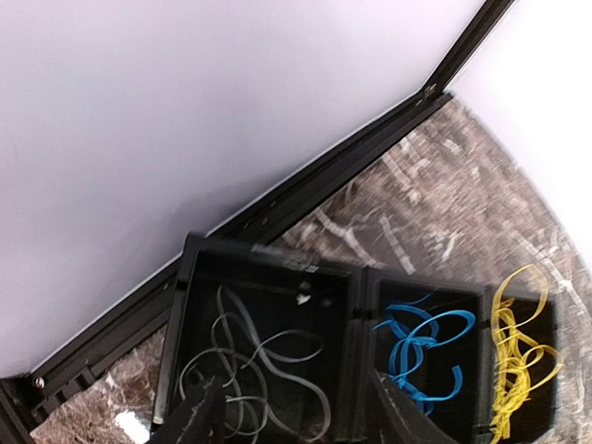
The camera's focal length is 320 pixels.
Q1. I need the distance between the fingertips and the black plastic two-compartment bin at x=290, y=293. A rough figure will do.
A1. ~178 mm.

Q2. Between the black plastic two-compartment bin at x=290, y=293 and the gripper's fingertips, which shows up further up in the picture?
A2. The black plastic two-compartment bin at x=290, y=293.

